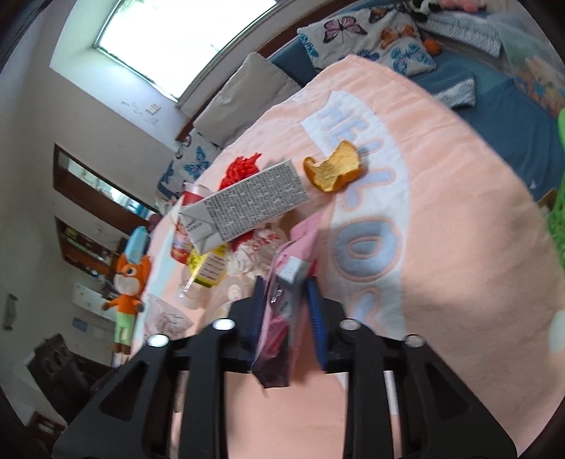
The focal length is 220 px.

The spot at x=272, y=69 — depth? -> 88.1 centimeters
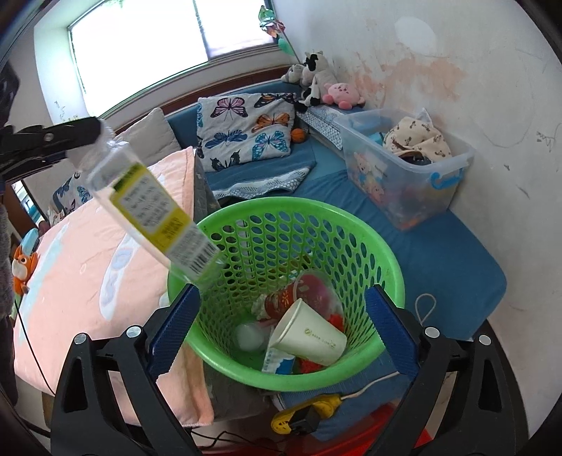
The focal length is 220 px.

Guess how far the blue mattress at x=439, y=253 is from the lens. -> 50.6 centimeters
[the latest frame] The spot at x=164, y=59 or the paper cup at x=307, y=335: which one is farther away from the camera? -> the spot at x=164, y=59
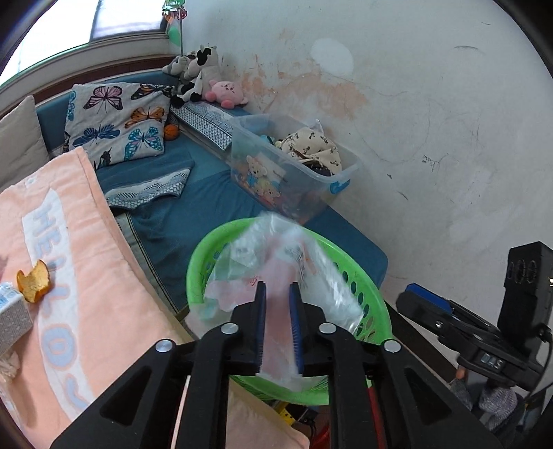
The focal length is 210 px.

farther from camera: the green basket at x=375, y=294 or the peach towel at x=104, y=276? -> the green basket
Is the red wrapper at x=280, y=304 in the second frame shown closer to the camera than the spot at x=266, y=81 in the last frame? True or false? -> true
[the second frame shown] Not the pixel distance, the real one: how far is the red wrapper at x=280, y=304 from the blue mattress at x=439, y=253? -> 49.3 centimeters
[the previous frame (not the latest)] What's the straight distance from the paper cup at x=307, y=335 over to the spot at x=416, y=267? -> 42.6 centimeters
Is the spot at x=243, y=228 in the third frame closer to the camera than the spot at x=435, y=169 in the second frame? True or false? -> true
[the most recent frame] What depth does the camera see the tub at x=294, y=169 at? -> 60.1 centimeters
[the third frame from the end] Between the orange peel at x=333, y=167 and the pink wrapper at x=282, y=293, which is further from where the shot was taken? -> the orange peel
